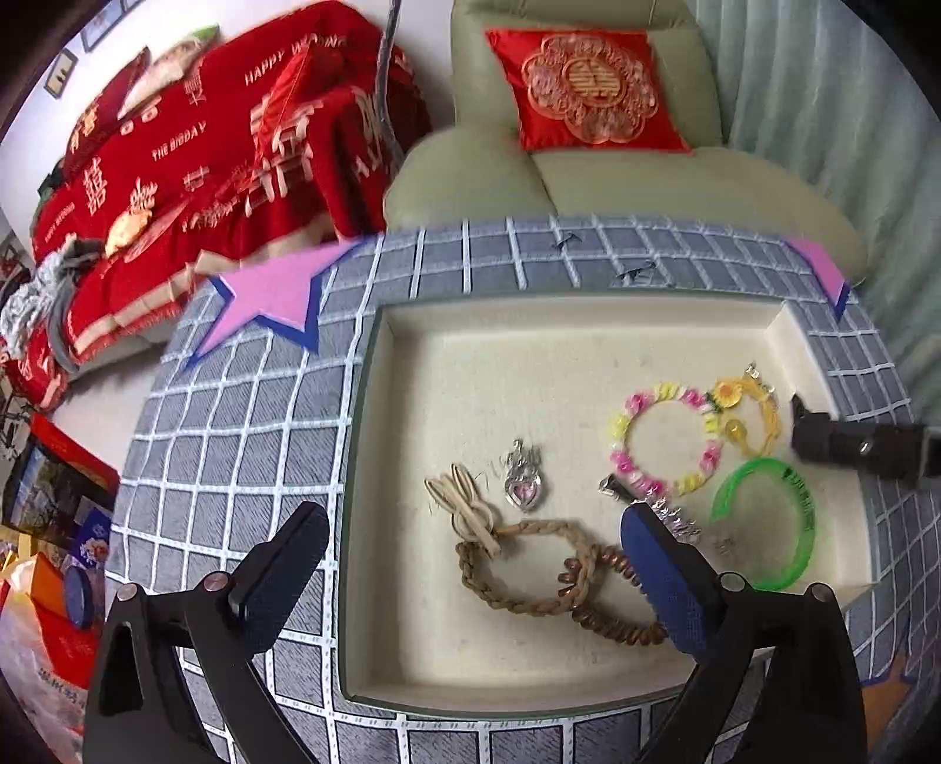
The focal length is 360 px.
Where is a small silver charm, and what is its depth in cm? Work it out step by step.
Location: (524, 481)
Opposite edges: (523, 446), (523, 512)
Span in pixels = 512 - 446 = 66 px
Actual span ≈ 3.3 cm
Depth = focal length * actual span / span in pixels = 360 * 3.3 / 66 = 18.0 cm
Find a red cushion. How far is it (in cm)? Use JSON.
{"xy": [573, 107], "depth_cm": 55.2}
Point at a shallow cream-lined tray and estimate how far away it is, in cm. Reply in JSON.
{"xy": [462, 378], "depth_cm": 21.1}
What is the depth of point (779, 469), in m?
0.15
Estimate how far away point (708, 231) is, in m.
0.28
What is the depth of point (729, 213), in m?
0.45
